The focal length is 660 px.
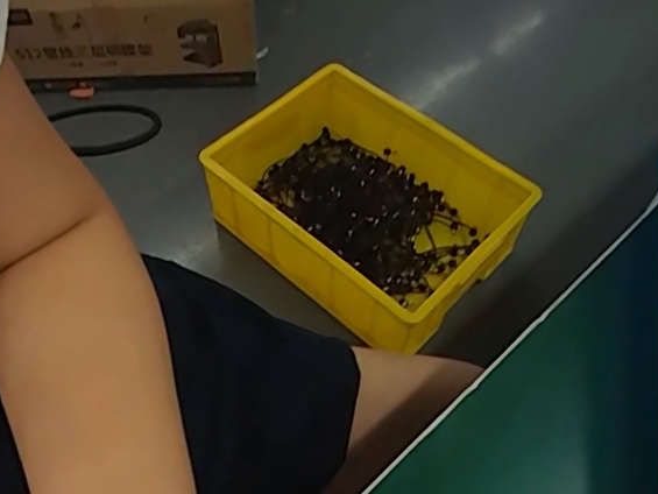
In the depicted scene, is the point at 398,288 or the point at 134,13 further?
the point at 134,13

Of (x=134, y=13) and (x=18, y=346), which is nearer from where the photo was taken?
(x=18, y=346)

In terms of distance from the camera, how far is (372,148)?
1.309m

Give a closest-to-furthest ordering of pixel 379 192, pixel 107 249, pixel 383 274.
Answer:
pixel 107 249 → pixel 383 274 → pixel 379 192

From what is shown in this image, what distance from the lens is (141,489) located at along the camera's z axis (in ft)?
0.631

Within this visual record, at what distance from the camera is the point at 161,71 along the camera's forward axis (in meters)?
1.388

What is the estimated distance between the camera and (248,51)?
1411mm

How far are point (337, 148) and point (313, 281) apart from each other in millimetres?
355

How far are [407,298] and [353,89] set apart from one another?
1.360 feet

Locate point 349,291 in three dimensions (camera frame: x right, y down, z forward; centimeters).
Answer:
(3.3, 7.0, 102.1)

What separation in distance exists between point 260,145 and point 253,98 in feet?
0.494

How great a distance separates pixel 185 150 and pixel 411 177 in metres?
0.530

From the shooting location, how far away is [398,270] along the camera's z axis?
3.782 ft

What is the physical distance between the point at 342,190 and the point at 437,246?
0.657 ft

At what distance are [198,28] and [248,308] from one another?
39.84 inches

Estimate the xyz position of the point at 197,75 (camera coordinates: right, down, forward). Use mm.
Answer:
(-290, -379, 1439)

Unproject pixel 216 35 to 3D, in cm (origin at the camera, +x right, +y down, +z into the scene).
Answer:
(-23.8, -44.5, 137.5)

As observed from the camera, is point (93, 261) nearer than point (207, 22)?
Yes

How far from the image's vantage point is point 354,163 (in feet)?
4.279

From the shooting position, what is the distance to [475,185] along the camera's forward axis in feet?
3.874

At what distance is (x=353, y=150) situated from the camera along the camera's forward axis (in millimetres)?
1338

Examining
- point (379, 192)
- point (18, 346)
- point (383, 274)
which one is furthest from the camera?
point (379, 192)

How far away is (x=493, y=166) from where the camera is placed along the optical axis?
114.1cm
